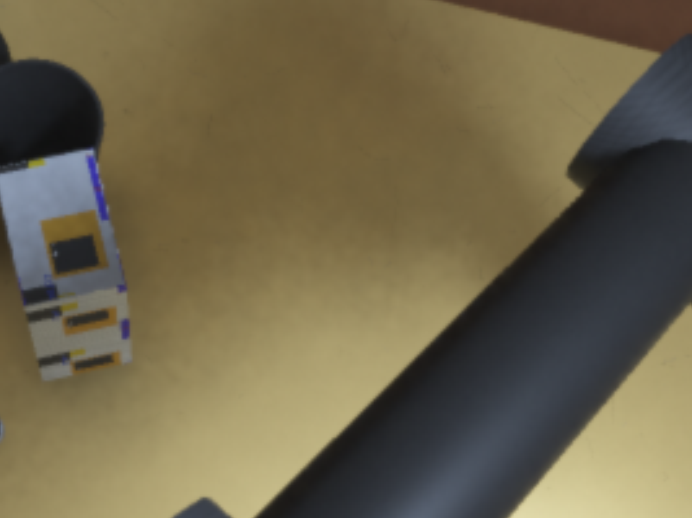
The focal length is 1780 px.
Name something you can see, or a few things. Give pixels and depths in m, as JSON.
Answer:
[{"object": "cup", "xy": [29, 115], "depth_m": 1.219}]

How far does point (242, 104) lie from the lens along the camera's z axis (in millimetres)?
1292

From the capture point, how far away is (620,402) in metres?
1.242

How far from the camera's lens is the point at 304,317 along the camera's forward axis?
124.2 cm

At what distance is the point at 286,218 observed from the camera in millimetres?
1265
